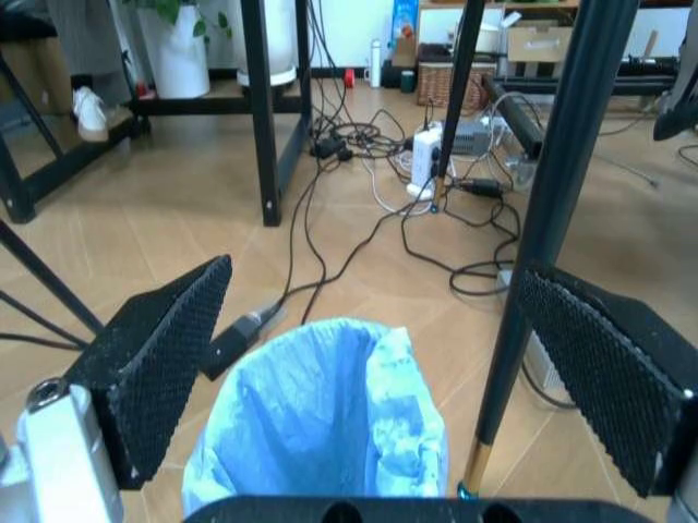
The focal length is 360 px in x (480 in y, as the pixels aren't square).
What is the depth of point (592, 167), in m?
1.425
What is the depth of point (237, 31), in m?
2.123
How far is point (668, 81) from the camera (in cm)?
178.0
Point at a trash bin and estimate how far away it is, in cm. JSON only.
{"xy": [327, 418], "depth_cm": 42.9}
